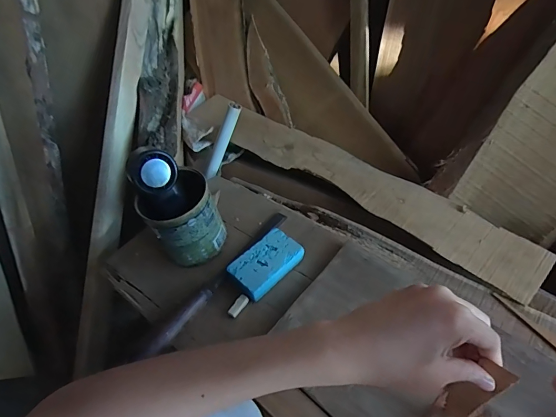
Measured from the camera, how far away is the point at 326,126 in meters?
0.723

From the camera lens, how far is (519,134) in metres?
0.505

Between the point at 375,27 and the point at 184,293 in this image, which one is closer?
the point at 184,293

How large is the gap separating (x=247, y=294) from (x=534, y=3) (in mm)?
541

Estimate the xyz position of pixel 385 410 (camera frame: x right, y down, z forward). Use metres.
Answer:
(0.111, 0.209, 0.380)

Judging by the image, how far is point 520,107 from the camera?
49.5 cm

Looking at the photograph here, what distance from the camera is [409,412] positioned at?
37.5cm

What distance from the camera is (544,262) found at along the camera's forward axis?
0.484 metres

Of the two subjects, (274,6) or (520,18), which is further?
(274,6)

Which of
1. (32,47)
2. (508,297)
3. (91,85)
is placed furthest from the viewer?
(91,85)

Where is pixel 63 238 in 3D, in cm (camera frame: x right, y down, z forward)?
(-42.2, 5.9, 72.3)

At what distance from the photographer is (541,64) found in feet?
1.553

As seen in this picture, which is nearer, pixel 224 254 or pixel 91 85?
pixel 224 254

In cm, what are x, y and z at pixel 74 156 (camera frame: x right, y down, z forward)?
(-40.1, -10.1, 72.5)

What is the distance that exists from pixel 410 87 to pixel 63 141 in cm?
65.7

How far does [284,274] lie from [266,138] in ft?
1.040

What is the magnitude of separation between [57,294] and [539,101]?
0.892 metres

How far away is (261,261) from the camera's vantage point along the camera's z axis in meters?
0.514

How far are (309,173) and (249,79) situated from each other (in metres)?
0.295

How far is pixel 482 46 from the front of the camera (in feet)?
1.782

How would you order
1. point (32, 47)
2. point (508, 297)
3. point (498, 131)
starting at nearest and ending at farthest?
1. point (508, 297)
2. point (498, 131)
3. point (32, 47)

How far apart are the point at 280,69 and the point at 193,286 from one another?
487mm

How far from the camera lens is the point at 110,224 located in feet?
2.150
